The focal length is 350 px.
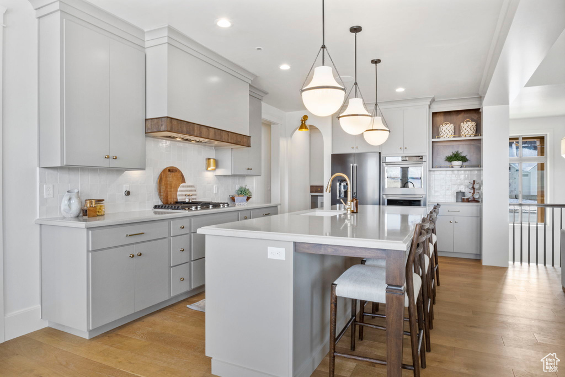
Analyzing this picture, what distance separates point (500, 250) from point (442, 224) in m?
0.89

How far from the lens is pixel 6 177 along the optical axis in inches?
103

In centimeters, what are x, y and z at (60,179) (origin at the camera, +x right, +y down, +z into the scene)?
(-186, -7, 298)

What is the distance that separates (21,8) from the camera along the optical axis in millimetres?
2727

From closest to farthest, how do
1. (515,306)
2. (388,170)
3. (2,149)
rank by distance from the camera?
1. (2,149)
2. (515,306)
3. (388,170)

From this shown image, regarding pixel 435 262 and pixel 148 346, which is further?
pixel 435 262

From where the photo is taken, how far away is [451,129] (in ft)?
19.0

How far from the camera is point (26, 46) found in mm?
2740

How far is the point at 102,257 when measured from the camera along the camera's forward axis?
2660 mm

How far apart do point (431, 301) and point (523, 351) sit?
2.25ft

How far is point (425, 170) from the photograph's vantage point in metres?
5.65

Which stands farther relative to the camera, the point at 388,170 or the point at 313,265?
the point at 388,170

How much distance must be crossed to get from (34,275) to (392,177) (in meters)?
4.92

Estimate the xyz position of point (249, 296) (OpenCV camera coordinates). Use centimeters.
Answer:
(-19, 63, 205)

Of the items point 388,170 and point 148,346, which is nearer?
point 148,346

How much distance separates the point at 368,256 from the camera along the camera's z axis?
1754mm

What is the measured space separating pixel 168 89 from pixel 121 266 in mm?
1663

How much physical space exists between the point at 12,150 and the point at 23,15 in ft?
3.44

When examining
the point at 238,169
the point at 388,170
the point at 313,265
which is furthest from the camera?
the point at 388,170

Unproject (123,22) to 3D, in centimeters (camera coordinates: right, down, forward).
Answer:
(-141, -147, 313)

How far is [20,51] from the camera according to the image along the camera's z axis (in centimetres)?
270

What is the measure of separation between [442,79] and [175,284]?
410 centimetres

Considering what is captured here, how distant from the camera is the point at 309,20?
9.98 ft
